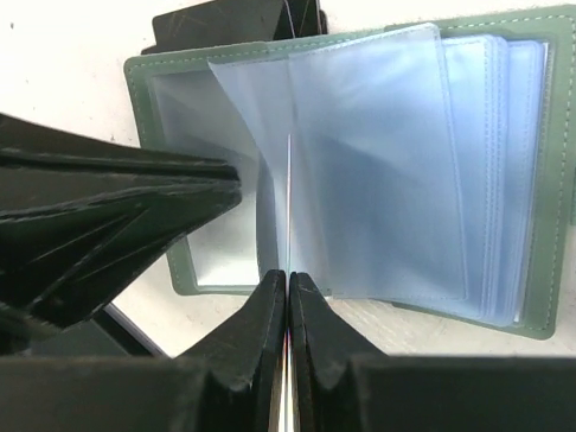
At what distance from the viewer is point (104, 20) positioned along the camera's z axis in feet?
0.753

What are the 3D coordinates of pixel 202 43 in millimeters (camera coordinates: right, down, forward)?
(-36, -73, 200)

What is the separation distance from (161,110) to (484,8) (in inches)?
4.67

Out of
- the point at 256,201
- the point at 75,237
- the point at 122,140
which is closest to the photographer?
the point at 75,237

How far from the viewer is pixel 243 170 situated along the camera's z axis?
0.177 meters

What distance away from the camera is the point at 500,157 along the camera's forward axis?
14.1 cm

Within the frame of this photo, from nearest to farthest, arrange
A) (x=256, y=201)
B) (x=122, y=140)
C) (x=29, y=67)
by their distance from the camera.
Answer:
(x=256, y=201) → (x=122, y=140) → (x=29, y=67)

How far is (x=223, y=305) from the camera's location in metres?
0.254

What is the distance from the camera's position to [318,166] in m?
0.167

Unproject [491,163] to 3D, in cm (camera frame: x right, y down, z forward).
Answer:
(6.3, -1.6, 14.3)

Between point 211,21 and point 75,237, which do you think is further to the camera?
point 211,21

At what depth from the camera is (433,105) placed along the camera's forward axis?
0.143 meters

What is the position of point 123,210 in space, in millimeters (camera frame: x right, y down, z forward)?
(-52, -2, 149)

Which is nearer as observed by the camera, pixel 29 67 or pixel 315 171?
pixel 315 171

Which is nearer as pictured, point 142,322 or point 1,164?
point 1,164

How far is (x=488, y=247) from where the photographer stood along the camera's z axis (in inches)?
5.98

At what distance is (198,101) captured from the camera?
175mm

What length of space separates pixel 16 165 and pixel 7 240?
0.073 ft

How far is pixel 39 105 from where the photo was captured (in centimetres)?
28.7

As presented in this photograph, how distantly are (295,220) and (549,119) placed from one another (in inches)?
3.54

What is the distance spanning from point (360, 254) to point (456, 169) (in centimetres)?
4.8

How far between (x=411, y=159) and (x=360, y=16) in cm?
5.2

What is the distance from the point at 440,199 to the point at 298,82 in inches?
2.43
